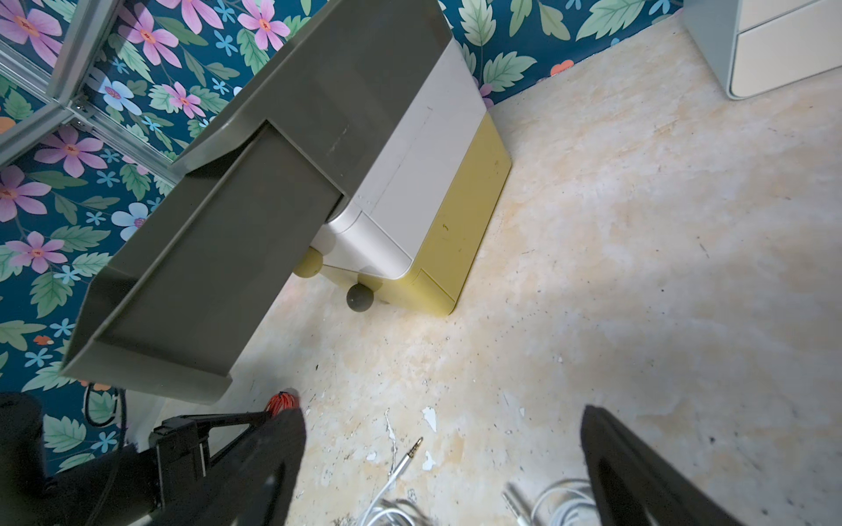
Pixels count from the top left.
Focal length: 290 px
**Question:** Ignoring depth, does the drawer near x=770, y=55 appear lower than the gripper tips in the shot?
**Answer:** No.

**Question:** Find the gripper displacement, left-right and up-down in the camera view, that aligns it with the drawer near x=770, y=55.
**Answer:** Right: 25 centimeters and up: 12 centimeters.

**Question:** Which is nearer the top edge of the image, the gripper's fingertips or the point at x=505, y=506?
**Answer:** The gripper's fingertips.

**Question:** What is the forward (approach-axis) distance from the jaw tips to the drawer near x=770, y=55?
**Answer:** About 20 centimeters.

